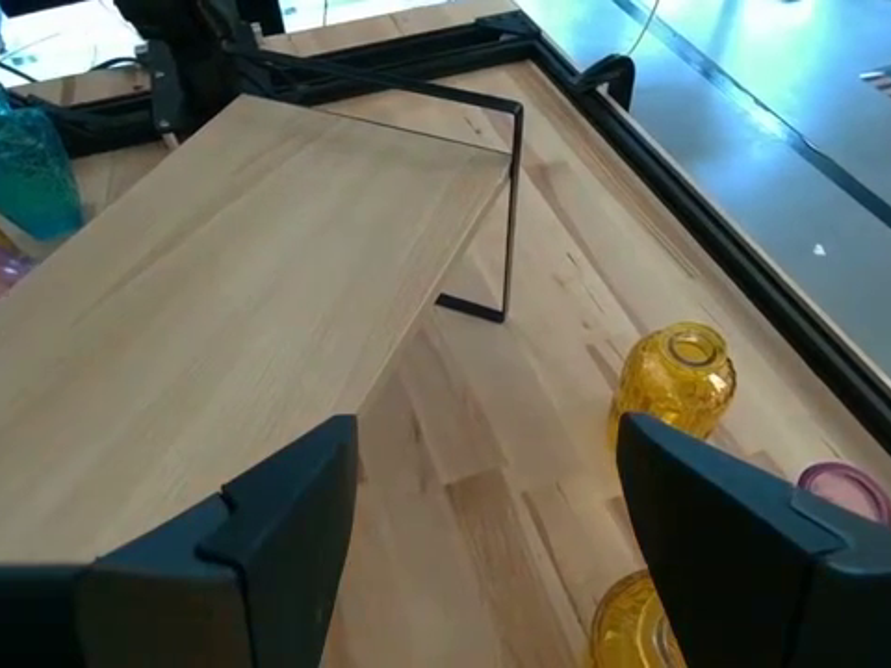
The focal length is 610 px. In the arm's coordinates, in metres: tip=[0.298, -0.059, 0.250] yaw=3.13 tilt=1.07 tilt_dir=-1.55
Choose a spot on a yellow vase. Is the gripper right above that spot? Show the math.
Yellow vase: at (678, 379)
Spot straight below the gripper: (488, 622)
Error right in the picture ≈ 0.109 m
Error up in the picture ≈ 0.136 m
Picture right, in the arm's axes = (cos(yaw), sin(yaw)) = (cos(3.13), sin(3.13)) = (-1.000, 0.012)
Picture up, in the arm's axes = (-sin(yaw), cos(yaw)) = (-0.012, -1.000)
Move = error right × picture right + error up × picture up = 0.109 × (-1.000, 0.012) + 0.136 × (-0.012, -1.000) = (-0.111, -0.135) m
New position = tip + move = (0.298, -0.059) + (-0.111, -0.135) = (0.187, -0.194) m
Distance to move = √((-0.111)² + (-0.135)²) = 0.175 m
Lined up (within 0.02 m)? 0.175 ≥ 0.02, so no
